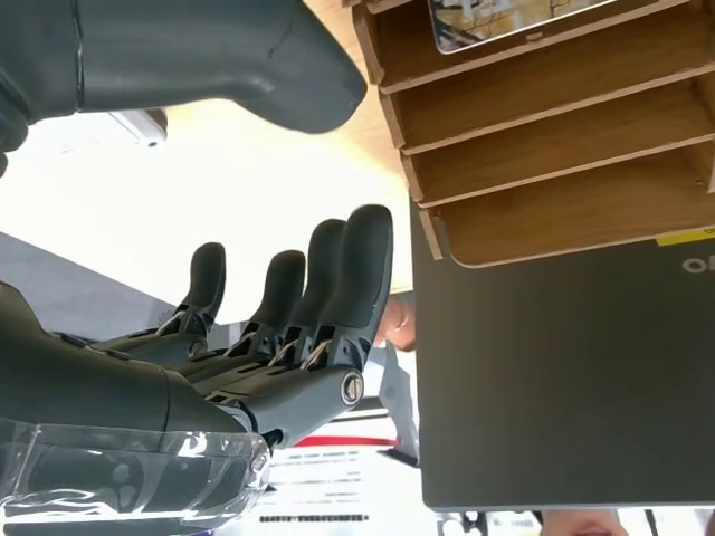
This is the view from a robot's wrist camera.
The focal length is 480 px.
Say the depth of the surface at column 523, row 135. Measure in centimetres. 18.9
Find the difference in distance from the camera, the surface at column 550, row 341 versus the surface at column 603, row 437. Measure in centimetres. 3.9
Measure the straight-line distance from the surface at column 556, row 449 to the surface at column 603, row 437. Measure in centimetres. 2.1
